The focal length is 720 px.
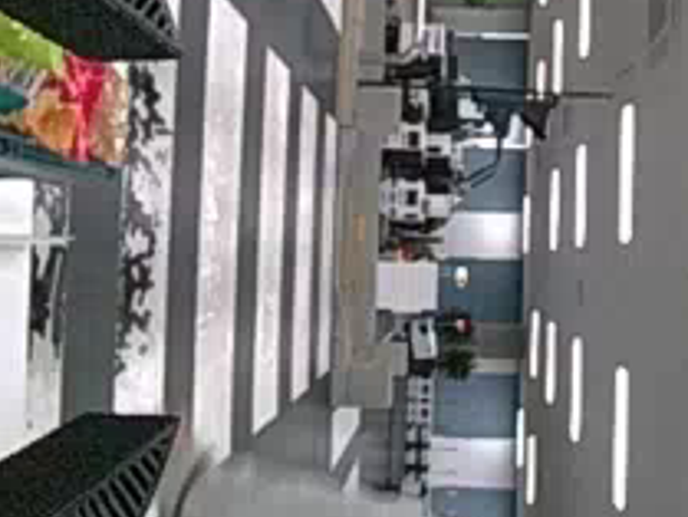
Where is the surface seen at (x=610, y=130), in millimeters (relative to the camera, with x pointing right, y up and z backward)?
(2708, 1304, -6939)

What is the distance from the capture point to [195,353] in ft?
10.66

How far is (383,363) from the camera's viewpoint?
704.4 cm

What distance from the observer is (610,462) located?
21.486 ft

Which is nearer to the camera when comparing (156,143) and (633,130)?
(156,143)

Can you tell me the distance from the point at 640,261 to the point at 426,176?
4365 millimetres

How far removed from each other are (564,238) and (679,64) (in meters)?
4.96

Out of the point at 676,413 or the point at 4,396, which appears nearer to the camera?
the point at 4,396

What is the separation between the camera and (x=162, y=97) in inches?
110.14

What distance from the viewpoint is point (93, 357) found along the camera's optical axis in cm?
237.7

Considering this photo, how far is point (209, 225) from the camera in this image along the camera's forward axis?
3.37 meters

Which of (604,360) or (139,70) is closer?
(139,70)

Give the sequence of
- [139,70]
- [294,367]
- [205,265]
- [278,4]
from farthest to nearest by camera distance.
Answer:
[294,367], [278,4], [205,265], [139,70]

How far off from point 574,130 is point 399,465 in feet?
22.78

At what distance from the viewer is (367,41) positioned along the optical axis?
7499 millimetres

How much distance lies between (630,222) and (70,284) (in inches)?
201.78

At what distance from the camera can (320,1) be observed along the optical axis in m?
5.55

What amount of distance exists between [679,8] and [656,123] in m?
0.92

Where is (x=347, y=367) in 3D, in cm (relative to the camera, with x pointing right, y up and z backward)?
(5.6, -102.6, -685.0)

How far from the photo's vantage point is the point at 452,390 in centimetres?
1262.4

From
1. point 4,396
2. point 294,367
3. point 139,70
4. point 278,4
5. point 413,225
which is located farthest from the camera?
point 413,225

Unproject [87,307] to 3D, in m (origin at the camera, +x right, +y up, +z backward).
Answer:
(-0.785, -0.152, -2.333)

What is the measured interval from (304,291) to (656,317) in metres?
2.70
